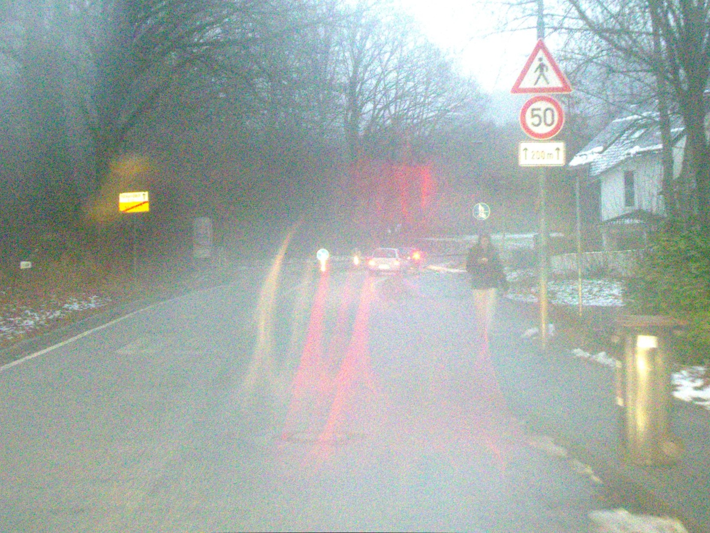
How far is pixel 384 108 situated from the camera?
20197 mm

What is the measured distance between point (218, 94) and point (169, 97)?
218 centimetres

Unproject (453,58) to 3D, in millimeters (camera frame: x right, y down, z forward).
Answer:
(1303, -2728, 20080)

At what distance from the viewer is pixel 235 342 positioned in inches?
1764

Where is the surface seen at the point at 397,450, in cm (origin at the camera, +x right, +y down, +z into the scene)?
(33, 140, 1168)

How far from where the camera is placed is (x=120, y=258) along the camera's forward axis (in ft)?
146

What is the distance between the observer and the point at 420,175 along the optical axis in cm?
2026

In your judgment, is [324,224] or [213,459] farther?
[324,224]

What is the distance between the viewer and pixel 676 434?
11.5m

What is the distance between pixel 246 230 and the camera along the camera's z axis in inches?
1762

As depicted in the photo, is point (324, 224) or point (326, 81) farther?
point (324, 224)

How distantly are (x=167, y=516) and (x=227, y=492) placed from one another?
3.05 ft

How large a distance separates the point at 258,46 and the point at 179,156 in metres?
3.96

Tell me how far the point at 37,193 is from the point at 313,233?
3517 cm

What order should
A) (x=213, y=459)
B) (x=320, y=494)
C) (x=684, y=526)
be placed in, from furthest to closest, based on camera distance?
(x=213, y=459)
(x=320, y=494)
(x=684, y=526)

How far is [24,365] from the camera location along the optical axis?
2036 centimetres

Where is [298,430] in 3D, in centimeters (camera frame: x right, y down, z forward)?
(-47, 135, 1261)

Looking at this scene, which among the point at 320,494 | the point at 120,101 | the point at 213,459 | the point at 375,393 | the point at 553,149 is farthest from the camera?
the point at 120,101

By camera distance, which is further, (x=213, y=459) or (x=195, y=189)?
(x=195, y=189)

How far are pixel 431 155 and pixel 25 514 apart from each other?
12027mm

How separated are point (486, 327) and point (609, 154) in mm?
4307

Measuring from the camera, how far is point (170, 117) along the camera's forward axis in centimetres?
4459

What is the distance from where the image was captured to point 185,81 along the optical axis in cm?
3654
